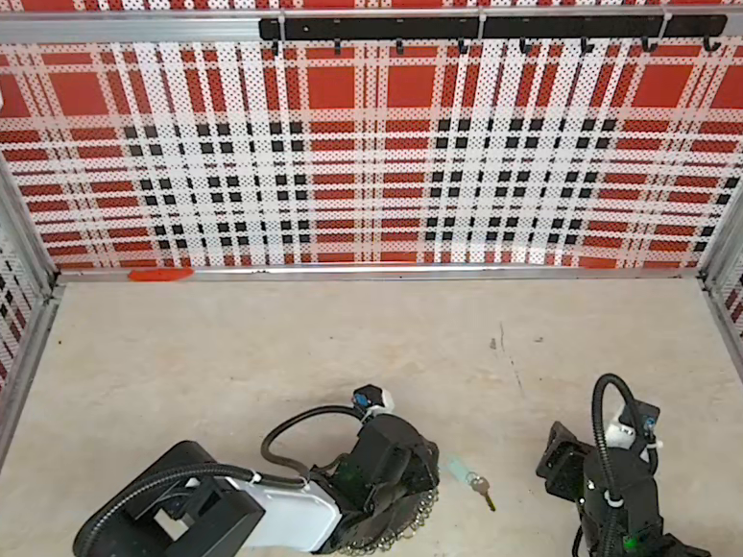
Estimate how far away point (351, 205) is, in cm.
120.3
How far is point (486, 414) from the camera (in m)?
1.061
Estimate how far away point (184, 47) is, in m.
0.971
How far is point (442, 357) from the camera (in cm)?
112.7
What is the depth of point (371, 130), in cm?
108.5
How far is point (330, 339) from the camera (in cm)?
114.9
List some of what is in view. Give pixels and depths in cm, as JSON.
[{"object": "key with green cover", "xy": [477, 483], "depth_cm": 97.9}, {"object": "black hook rail", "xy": [647, 28], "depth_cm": 89.8}]
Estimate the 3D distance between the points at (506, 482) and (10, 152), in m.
0.902
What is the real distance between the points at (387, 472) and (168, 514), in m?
0.274
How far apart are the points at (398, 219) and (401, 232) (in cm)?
3.1
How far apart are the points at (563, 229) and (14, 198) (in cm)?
92.6
